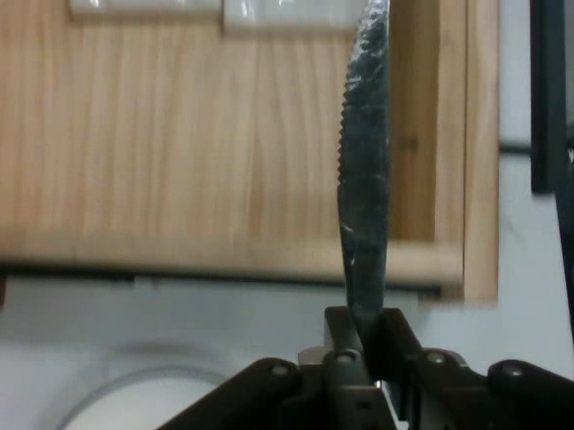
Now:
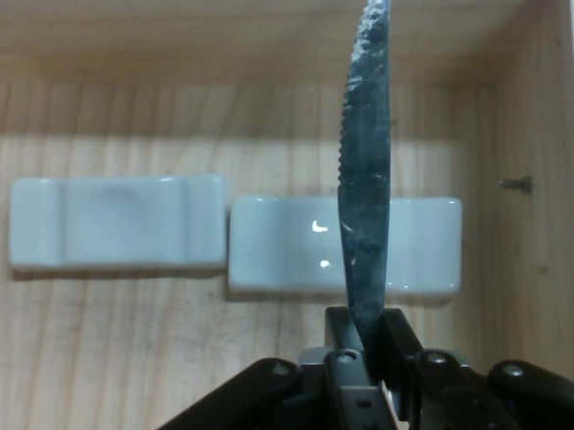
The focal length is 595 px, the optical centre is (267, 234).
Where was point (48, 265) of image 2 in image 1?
[96, 8]
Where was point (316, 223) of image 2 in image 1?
out of view
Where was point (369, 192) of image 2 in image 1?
moved
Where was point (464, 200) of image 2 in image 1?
out of view
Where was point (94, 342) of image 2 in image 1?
[129, 66]
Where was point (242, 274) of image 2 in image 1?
[234, 14]
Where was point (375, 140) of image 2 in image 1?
moved
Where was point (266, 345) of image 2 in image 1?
[249, 69]
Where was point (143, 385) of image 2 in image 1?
[164, 94]
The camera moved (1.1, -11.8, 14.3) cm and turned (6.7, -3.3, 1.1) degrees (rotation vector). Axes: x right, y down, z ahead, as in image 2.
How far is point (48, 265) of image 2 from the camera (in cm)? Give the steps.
Match in image 1: (96, 8)
Lens distortion: small
Without the rotation = (96, 8) rotated by (-6.7, 3.3, -1.1) degrees = (135, 90)
Parallax in y = 90 - 265 = -175 px
Pixels from centre = 90 - 234 = -144 px
Depth = (focal length · move down - pixels from centre · move ahead) / parallax = (595 · (-11.8) - (-144) · 14.3) / (-175) = (-7021 - (-2059.2)) / (-175) = -4961.8 / (-175) = 28.4 cm
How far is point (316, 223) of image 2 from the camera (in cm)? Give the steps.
Match in image 1: out of view, so can't triangulate
Depth by eye ≈ 27.5 cm
